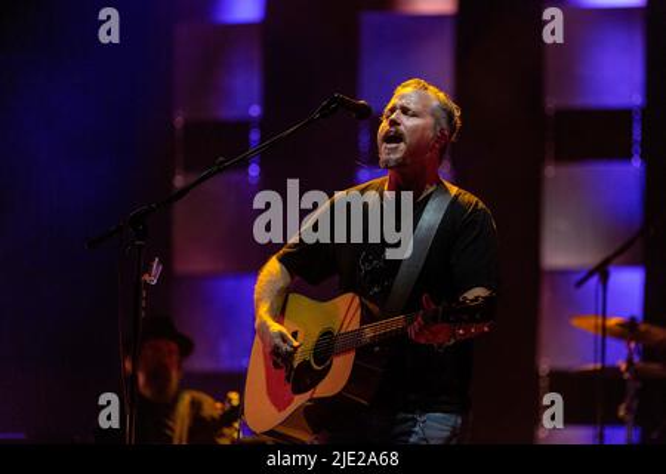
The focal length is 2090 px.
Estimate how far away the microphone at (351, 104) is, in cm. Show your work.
Edge pixels: (336, 102), (372, 113)
True size across the view ≈ 15.5 cm
Apparent size = √((372 − 336)² + (113 − 102)²) = 38 px
Depth = focal length × true size / apparent size = 2090 × 15.5 / 38 = 852.5 cm
